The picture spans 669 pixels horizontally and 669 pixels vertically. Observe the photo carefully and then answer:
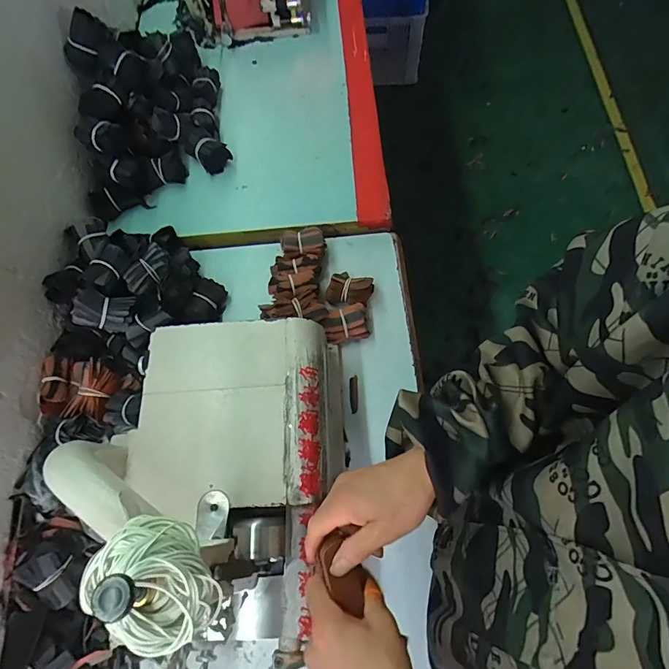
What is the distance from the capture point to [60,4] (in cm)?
70.4

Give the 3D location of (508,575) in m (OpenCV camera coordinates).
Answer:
(0.136, 0.187, 0.331)

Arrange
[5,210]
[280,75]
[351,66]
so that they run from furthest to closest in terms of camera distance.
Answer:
[280,75]
[351,66]
[5,210]

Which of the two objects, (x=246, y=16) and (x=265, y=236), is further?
(x=246, y=16)

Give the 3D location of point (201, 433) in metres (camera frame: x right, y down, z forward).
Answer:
(-0.153, 0.114, 0.489)

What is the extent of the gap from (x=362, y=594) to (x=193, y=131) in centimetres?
79.4

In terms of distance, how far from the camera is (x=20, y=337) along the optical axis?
57.8 cm

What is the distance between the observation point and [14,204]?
0.59 metres

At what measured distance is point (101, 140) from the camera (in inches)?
27.68

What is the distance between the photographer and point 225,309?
711 mm

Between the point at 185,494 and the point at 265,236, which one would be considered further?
the point at 265,236

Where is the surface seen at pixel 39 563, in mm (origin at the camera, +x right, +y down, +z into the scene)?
(-347, 269, 500)

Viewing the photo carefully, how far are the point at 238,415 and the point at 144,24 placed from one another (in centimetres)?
102.9

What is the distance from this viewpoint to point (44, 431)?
1.972 feet

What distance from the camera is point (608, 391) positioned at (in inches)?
12.13

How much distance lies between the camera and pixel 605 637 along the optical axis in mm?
240

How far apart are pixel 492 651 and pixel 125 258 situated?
0.65 m

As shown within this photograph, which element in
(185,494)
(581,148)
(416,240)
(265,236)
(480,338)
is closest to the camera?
(185,494)

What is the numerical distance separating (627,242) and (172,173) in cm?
74.0

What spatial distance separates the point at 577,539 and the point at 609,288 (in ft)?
0.57

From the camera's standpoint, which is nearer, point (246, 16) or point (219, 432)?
point (219, 432)

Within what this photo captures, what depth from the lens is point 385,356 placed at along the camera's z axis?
662 millimetres

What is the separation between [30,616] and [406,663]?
0.47 metres
